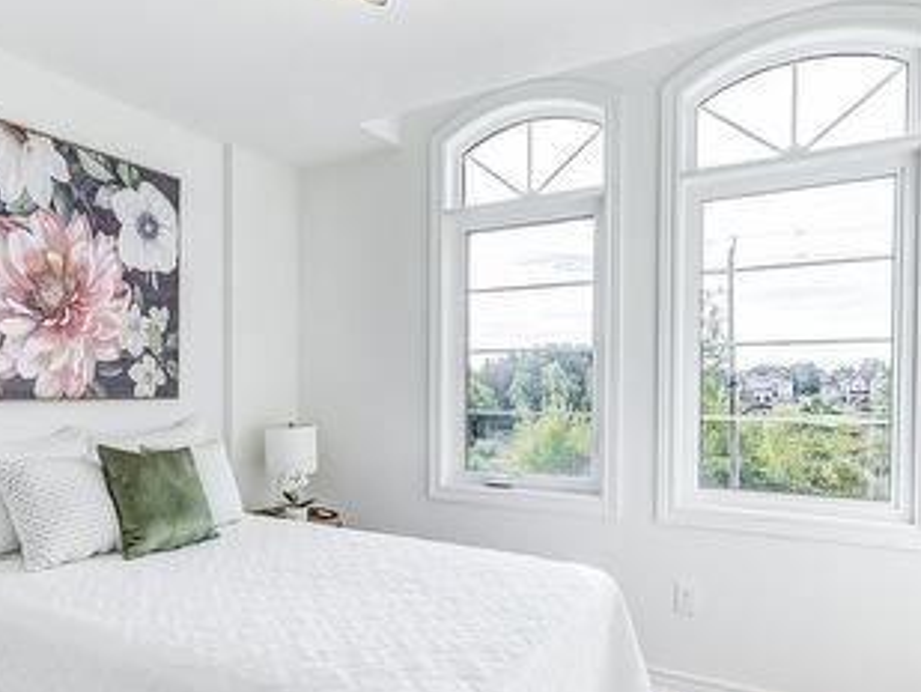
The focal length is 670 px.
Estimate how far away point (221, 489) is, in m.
2.688
